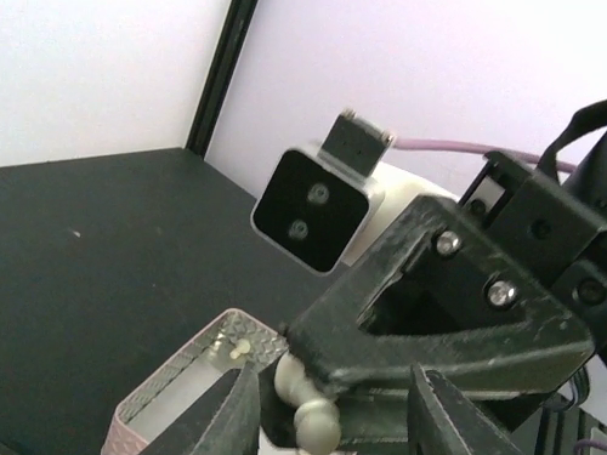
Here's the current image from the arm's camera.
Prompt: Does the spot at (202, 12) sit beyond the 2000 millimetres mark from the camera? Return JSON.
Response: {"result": false}

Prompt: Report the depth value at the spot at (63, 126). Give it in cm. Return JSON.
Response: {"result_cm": 68}

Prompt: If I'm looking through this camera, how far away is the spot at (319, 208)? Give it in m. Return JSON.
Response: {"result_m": 0.19}

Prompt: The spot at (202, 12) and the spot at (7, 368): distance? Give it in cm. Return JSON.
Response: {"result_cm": 58}

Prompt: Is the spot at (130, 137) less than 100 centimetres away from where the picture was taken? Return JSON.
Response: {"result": true}

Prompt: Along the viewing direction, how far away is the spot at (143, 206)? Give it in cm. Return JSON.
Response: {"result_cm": 66}

